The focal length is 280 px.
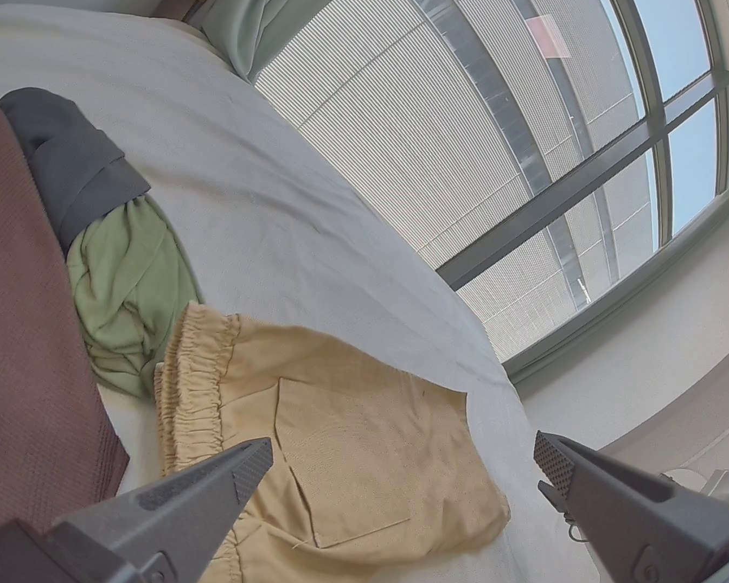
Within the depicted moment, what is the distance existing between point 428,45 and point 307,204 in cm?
87.9

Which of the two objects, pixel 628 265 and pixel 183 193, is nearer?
pixel 183 193

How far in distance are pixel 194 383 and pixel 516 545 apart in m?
0.545

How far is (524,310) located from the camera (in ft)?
5.447

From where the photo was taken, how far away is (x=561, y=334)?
65.94 inches

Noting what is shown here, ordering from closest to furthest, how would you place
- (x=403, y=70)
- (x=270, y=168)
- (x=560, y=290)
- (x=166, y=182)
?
1. (x=166, y=182)
2. (x=270, y=168)
3. (x=403, y=70)
4. (x=560, y=290)

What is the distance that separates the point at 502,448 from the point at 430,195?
1.069m

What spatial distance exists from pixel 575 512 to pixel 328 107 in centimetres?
120.6

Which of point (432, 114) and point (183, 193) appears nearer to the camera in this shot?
point (183, 193)

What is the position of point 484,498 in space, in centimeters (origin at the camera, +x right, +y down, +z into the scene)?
(15.5, 28.1, 30.0)

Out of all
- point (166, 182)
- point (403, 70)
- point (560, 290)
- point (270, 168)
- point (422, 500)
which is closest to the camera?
point (422, 500)

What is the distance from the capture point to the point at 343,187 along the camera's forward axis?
89.0 centimetres

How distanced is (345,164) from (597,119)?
130.1 centimetres

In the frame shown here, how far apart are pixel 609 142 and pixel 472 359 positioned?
53.39 inches

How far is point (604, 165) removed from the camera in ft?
3.305

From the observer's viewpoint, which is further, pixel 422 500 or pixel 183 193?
pixel 183 193

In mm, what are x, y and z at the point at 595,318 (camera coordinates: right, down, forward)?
(1605, 181, 1567)

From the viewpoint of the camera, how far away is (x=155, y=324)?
0.504 feet

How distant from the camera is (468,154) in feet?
3.702

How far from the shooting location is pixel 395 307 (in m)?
0.585

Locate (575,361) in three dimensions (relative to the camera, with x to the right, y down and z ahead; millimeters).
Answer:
(1496, 497, 1629)

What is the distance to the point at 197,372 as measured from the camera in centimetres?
13.6

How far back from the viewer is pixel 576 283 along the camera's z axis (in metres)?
1.561
